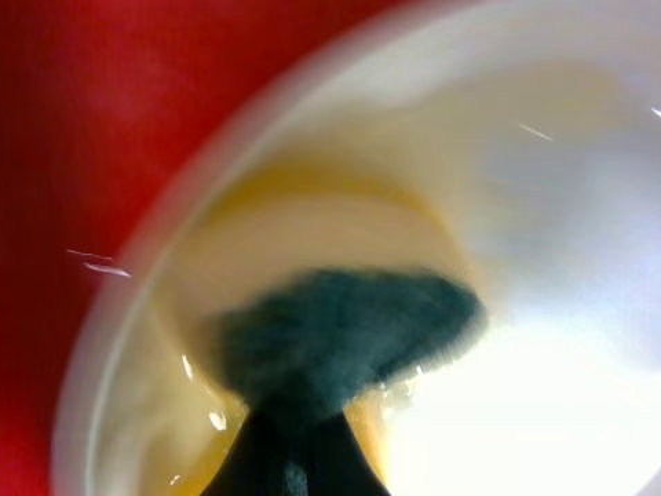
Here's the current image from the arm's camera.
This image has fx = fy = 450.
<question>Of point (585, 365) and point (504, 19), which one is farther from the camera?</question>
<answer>point (585, 365)</answer>
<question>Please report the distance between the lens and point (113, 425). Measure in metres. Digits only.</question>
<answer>0.094</answer>
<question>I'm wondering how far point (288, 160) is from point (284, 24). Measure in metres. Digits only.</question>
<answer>0.025</answer>
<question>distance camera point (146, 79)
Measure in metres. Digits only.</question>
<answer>0.077</answer>
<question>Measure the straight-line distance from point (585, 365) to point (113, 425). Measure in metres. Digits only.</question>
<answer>0.114</answer>
